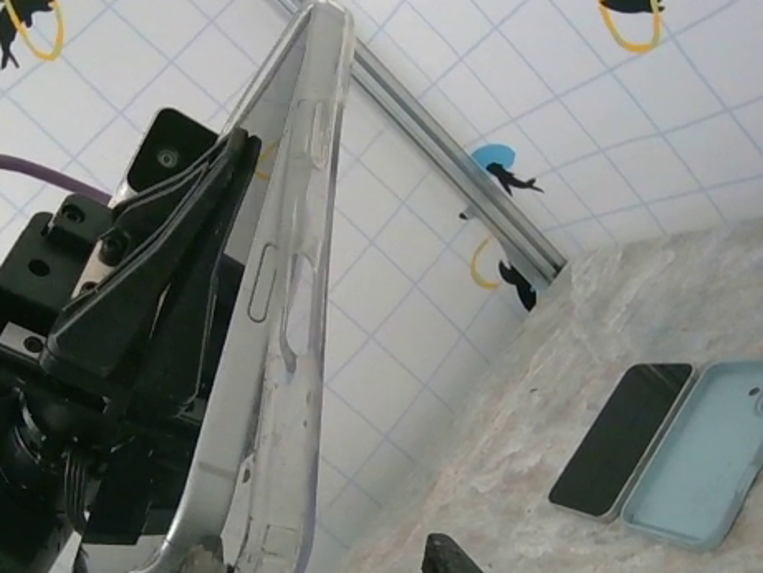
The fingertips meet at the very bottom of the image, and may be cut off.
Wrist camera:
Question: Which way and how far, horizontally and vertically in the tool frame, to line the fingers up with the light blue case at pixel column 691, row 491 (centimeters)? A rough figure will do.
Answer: 25 centimeters right; 21 centimeters down

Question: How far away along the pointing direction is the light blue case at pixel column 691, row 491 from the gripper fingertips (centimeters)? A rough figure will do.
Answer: 27 centimeters

